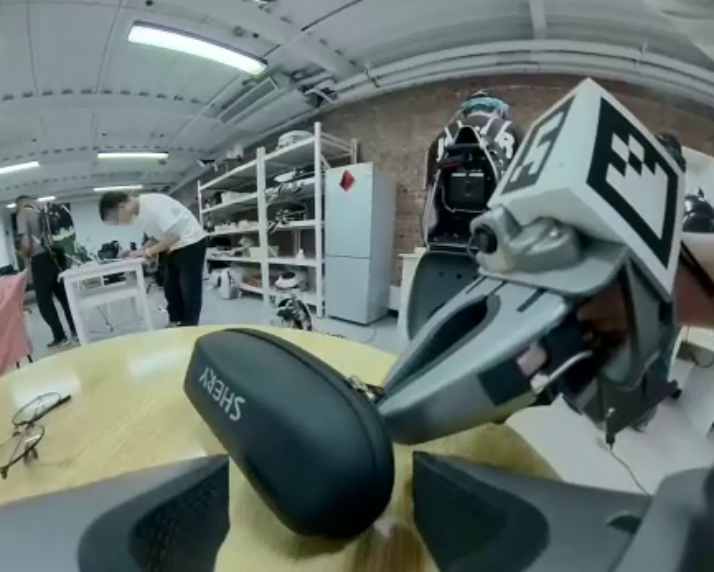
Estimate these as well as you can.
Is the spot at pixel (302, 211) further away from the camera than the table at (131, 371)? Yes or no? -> Yes
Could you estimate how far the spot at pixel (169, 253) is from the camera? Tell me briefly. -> About 1.71 m from the camera.
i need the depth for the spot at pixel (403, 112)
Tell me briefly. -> It's 2.47 m away.
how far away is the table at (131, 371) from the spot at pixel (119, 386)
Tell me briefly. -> approx 0.03 m
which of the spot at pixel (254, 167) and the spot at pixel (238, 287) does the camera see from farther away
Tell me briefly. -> The spot at pixel (238, 287) is the farther one.
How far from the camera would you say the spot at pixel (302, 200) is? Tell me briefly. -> Approximately 3.17 m.
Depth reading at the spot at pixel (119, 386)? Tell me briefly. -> Its depth is about 0.17 m.
